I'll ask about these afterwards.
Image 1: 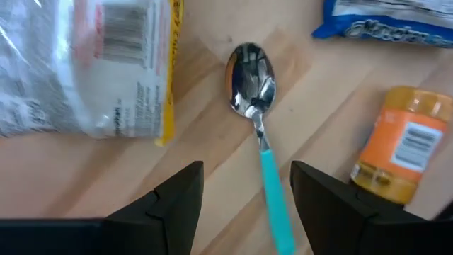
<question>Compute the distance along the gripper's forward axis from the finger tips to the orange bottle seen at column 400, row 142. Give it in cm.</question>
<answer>6.1</answer>
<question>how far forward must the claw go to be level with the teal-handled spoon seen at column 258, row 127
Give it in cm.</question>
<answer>8.0</answer>
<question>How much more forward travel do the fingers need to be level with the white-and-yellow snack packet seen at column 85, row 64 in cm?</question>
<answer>2.3</answer>
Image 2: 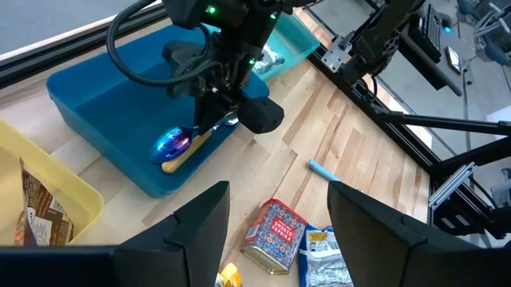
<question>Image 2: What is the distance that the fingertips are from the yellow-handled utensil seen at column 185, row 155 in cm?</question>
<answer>28.4</answer>
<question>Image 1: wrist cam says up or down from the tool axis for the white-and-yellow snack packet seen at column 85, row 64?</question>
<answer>up</answer>
